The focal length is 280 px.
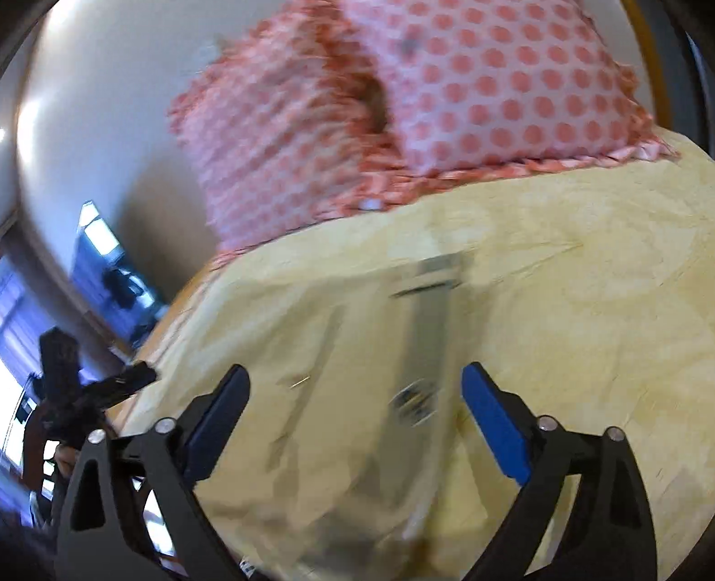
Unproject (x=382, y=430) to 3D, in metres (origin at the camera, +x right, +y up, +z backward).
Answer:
(0.015, -0.081, -0.147)

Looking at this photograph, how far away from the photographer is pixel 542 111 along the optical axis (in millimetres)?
231

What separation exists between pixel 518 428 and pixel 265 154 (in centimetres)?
53.1

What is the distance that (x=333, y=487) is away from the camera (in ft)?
0.428

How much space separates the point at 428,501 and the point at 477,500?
2.4 cm

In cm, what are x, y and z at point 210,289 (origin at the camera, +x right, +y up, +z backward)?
(-31.6, 0.2, -54.1)

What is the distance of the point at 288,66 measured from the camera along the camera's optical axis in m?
0.359

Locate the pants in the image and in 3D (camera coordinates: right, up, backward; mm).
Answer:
[358,359], at (1, -50, -196)

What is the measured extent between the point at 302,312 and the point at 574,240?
0.262m

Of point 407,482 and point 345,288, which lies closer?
point 407,482

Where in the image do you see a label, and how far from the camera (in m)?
(415,400), 0.151 m

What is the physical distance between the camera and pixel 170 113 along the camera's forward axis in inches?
20.33

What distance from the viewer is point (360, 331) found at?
21.7 cm

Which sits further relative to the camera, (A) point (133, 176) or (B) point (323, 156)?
(A) point (133, 176)

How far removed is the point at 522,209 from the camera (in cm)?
23.8

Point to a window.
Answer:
(13, 359)

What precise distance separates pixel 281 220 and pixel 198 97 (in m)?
0.411

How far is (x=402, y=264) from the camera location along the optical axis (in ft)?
0.854

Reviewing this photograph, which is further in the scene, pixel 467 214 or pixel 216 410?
pixel 467 214

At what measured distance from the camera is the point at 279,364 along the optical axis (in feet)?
0.768
